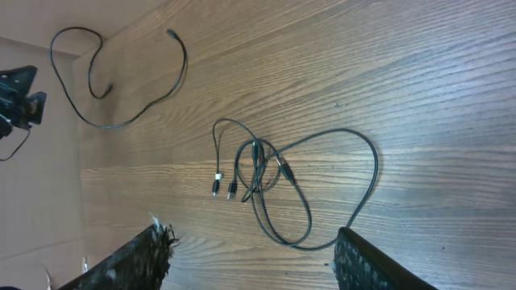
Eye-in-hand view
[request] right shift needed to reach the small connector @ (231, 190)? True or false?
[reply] False.
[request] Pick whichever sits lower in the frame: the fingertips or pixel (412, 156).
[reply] The fingertips.
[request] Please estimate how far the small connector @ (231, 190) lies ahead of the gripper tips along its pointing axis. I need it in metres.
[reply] 0.343 metres.
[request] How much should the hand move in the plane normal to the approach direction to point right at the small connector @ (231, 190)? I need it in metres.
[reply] Left: 0.048 metres, down: 0.216 metres.
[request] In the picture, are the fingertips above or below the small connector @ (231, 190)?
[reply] Below.
